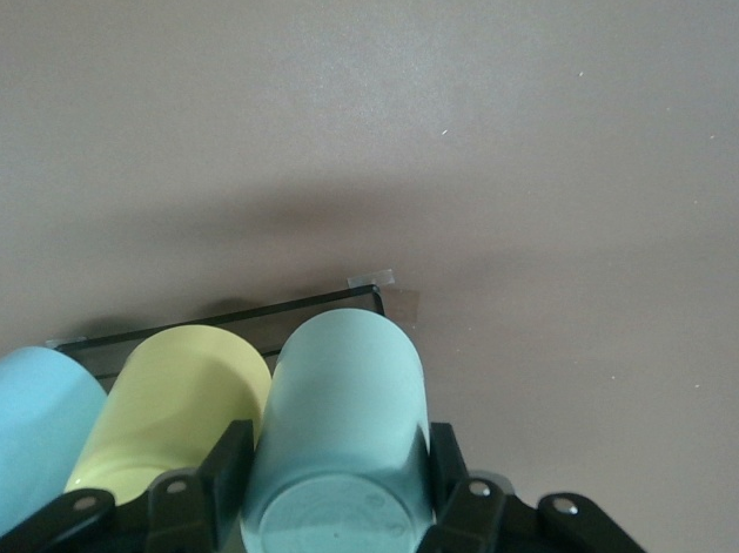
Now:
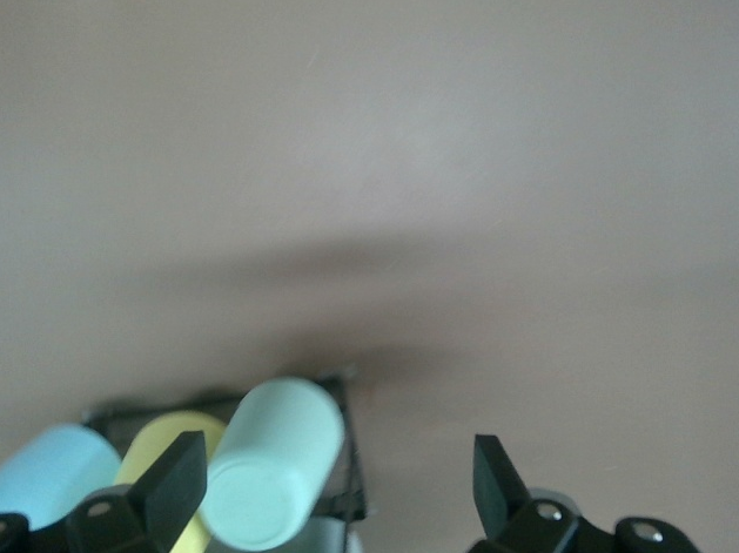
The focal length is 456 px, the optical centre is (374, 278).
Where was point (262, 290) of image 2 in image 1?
[273, 173]
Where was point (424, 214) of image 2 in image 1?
[488, 65]
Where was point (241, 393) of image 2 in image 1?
[250, 310]
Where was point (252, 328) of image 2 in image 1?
[260, 224]
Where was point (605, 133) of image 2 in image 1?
out of view
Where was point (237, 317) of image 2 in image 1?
[241, 210]
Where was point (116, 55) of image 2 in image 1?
out of view
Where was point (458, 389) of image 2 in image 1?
[521, 298]
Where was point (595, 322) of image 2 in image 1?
[693, 211]
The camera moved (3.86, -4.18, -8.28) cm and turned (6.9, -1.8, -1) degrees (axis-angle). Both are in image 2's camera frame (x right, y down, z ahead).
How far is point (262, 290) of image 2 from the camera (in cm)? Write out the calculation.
Match in image 1: (273, 173)
Lens distortion: small
Without the rotation = (273, 173) rotated by (-6.9, 1.8, 1) degrees = (291, 228)
Shift in y = 228 - 290 = -62 px
Pixels from centre = 228 - 278 = -50 px
Depth = (focal length * move down - pixels from centre * move ahead) / shift = (456 * (-4.18) - (-50) * (-8.28)) / (-62) = (-1906.08 - 414) / (-62) = -2320.08 / (-62) = 37.4 cm
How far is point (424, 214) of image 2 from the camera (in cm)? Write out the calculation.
Match in image 1: (488, 65)
Lens distortion: small
Without the rotation = (488, 65) rotated by (-6.9, 1.8, 1) degrees = (501, 129)
Shift in y = 129 - 214 = -85 px
Pixels from centre = 129 - 278 = -149 px
Depth = (focal length * move down - pixels from centre * move ahead) / shift = (456 * (-4.18) - (-149) * (-8.28)) / (-85) = (-1906.08 - 1233.72) / (-85) = -3139.8 / (-85) = 36.9 cm
